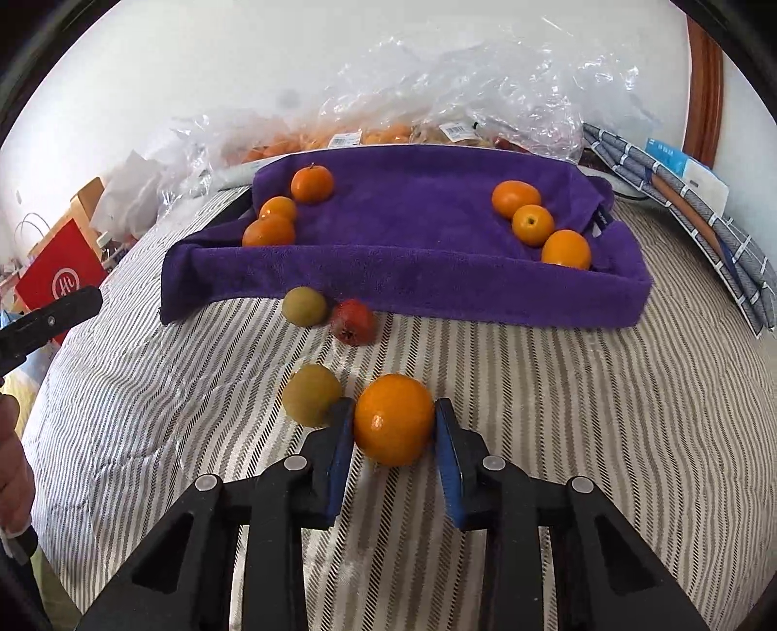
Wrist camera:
Operator: Of the purple towel tray and the yellow-green fruit at (311, 394), which has the smaller depth?
Robot: the yellow-green fruit
Operator: So how far away from us is the red fruit at (354, 321) in this picture?
Robot: 5.8 inches
Operator: How far off is the striped bed cover from whoever took this picture?
Robot: 4.4 inches
Operator: Straight-line distance, the yellow-green fruit at (311, 394) to the red fruit at (354, 321)?
Robot: 1.7 inches
Operator: Quick check: the red fruit at (354, 321) wider than 2 inches? Write 1 for yes and 0 for no.
Robot: 0
